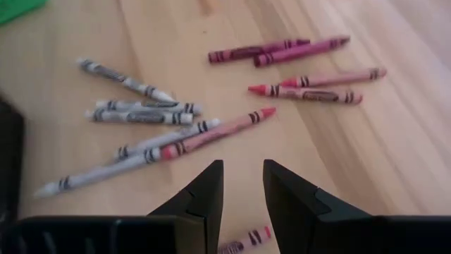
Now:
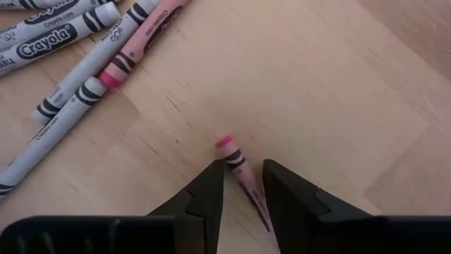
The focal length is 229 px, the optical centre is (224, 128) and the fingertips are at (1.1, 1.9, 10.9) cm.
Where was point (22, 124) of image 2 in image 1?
[102, 154]
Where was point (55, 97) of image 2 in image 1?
[131, 150]
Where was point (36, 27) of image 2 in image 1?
[145, 108]
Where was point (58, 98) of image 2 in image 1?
[133, 151]
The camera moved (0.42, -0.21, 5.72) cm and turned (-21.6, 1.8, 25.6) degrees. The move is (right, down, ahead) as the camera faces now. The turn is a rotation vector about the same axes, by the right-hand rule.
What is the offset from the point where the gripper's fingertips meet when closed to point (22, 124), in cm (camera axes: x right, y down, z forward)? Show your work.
Same point in image 1: (102, 154)
Lens distortion: small
With the camera's turn undone = (102, 154) rotated by (21.6, -1.8, -25.6) degrees = (99, 122)
Shift in x = 99 - 22 = 77 px
Pixels from centre = 99 - 224 = -125 px
Depth = (focal length × move right - pixels from centre × move ahead) / shift = (229 × 0.42 - (-125) × 5.72) / 77 = (96.18 - (-715)) / 77 = 811.18 / 77 = 10.5 cm
Right of the camera = (x - centre x) × depth / focal length = (22 - 224) × 10.5 / 229 = -9.3 cm
Down from the camera = (y - centre y) × depth / focal length = (124 - 128) × 10.5 / 229 = -0.2 cm
From the fingertips = (right, down, depth) - fingertips = (-9.3, -0.2, 10.5) - (1.1, 1.9, 10.9) = (-10.4, -2.1, -0.4) cm
Between the fingers? no
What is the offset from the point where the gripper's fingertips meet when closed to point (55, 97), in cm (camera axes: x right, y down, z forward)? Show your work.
Same point in image 1: (131, 150)
Lens distortion: small
With the camera's turn undone = (131, 150) rotated by (21.6, -1.8, -25.6) degrees = (122, 106)
Shift in x = 122 - 55 = 67 px
Pixels from centre = 122 - 224 = -102 px
Depth = (focal length × move right - pixels from centre × move ahead) / shift = (229 × 0.42 - (-102) × 5.72) / 67 = (96.18 - (-583.44)) / 67 = 679.62 / 67 = 10.1 cm
Right of the camera = (x - centre x) × depth / focal length = (55 - 224) × 10.1 / 229 = -7.5 cm
Down from the camera = (y - centre y) × depth / focal length = (97 - 128) × 10.1 / 229 = -1.4 cm
From the fingertips = (right, down, depth) - fingertips = (-7.5, -1.4, 10.1) - (1.1, 1.9, 10.9) = (-8.6, -3.3, -0.8) cm
Between the fingers? no
